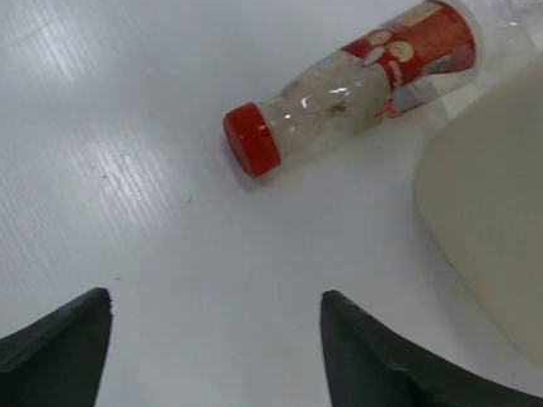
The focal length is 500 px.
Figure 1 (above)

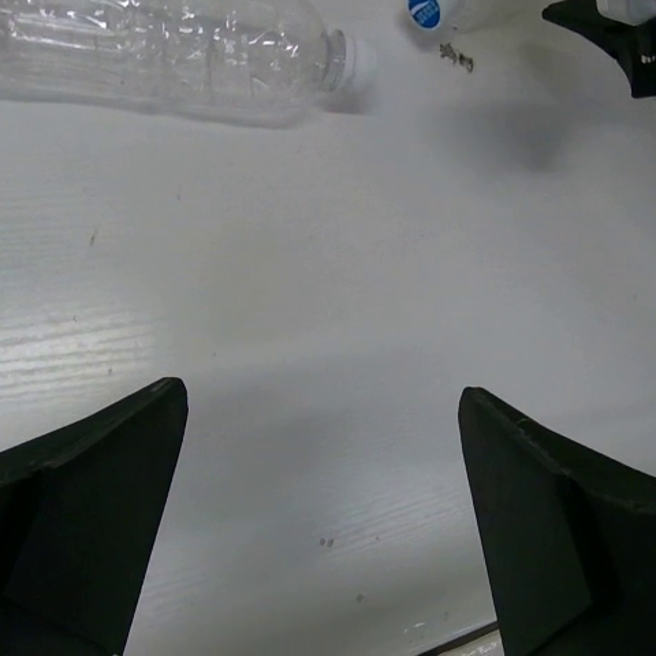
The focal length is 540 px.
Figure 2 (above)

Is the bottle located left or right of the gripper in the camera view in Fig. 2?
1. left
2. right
1
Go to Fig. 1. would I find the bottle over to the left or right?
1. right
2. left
1
